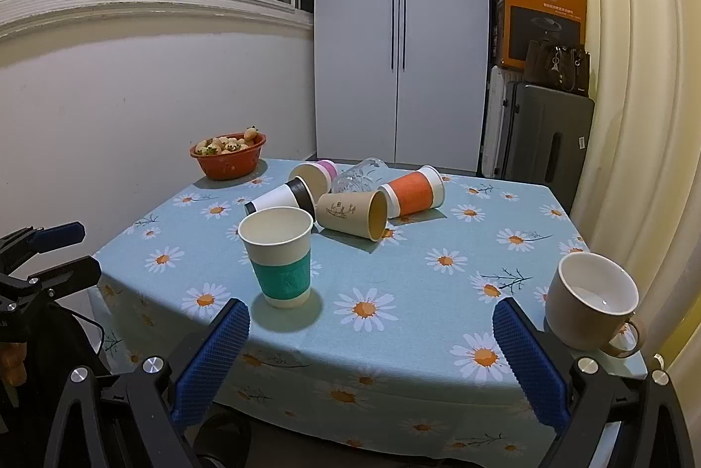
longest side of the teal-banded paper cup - 10.5 centimetres
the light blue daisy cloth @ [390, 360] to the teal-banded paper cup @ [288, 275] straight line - 12.5 centimetres
